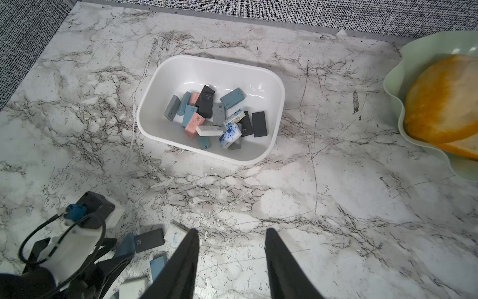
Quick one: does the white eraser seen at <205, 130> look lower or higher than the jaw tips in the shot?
The white eraser seen at <205, 130> is higher in the shot.
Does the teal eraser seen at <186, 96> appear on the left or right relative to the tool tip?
Hmm, left.
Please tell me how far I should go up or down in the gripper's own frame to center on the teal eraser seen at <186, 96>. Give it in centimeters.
Move 1.7 cm up.
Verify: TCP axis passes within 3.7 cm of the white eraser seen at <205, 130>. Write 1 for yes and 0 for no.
0
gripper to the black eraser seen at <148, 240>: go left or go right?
Left!
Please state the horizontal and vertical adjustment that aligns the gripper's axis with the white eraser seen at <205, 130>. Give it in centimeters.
It's 5.4 cm left and 2.7 cm down in the gripper's frame.
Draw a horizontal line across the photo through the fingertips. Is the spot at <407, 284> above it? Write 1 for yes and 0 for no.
0.
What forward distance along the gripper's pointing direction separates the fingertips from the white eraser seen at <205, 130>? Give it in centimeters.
The white eraser seen at <205, 130>: 22.4 cm.
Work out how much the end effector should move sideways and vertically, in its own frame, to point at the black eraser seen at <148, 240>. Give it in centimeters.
Move 15.0 cm left and 18.2 cm down.
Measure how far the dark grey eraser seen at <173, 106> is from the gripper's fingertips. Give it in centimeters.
Roughly 30.7 cm.
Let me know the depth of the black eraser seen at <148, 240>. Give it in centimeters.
I'd say 29.3 cm.
